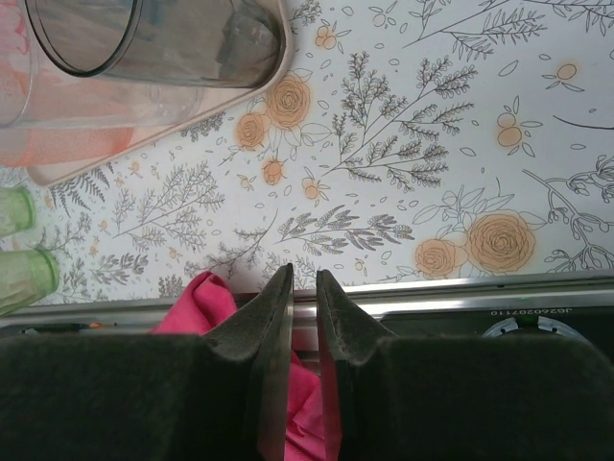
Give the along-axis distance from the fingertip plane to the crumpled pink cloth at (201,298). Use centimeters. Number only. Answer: 7.6
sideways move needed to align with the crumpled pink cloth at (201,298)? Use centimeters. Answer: 8.7 left
